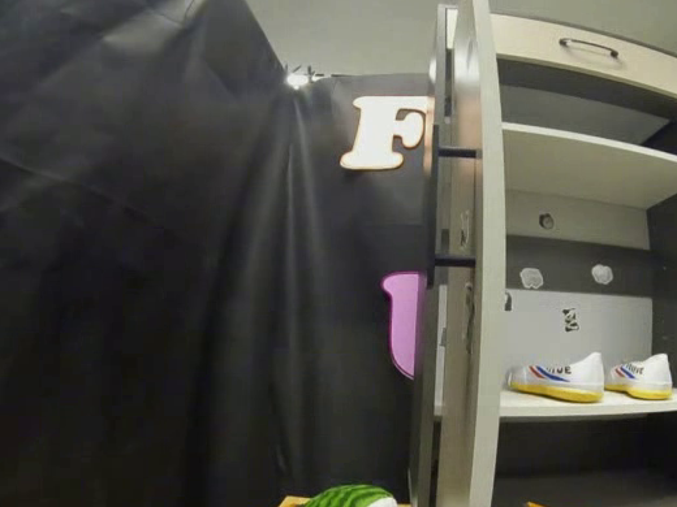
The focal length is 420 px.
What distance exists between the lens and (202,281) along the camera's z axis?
0.735 metres

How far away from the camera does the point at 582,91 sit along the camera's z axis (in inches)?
24.89

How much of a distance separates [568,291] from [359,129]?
2.211ft

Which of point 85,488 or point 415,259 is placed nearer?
point 85,488

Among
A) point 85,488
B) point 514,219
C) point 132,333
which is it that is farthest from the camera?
point 514,219

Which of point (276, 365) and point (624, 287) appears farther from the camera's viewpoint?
point (276, 365)

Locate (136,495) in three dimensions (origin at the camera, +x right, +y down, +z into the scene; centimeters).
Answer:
(-32.0, 37.4, 46.0)

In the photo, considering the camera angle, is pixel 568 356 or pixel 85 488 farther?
pixel 568 356

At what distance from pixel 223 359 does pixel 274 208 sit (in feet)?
1.376

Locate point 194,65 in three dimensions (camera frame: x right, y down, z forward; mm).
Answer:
(-271, -393, 653)

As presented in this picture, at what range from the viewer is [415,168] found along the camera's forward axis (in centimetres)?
96.5

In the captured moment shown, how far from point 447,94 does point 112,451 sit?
722mm

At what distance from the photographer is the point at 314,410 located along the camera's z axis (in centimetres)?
93.0

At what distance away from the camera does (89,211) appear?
442mm

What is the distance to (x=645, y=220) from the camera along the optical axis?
68.9 cm

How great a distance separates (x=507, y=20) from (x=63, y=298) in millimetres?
837

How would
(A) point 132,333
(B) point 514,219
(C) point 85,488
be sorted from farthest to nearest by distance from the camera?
(B) point 514,219, (A) point 132,333, (C) point 85,488

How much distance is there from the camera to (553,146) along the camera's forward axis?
572mm

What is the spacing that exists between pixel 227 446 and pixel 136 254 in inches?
19.62

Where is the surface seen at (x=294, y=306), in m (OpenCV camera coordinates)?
(-0.106, 0.140, 0.984)

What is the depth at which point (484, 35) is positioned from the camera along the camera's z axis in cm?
29.3

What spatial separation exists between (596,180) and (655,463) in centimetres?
62.2

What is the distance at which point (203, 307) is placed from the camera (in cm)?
73.9
